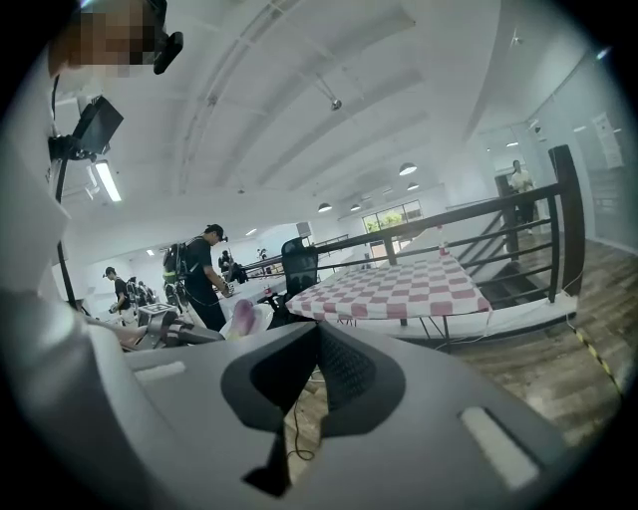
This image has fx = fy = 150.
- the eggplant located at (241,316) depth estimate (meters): 0.3
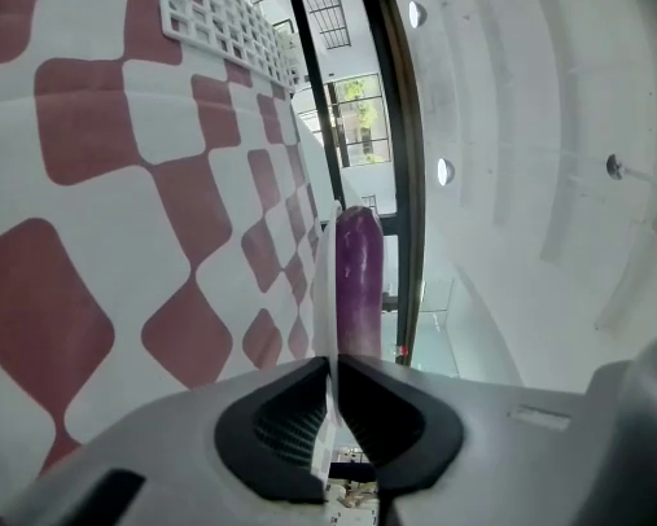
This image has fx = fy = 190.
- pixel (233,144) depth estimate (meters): 0.2
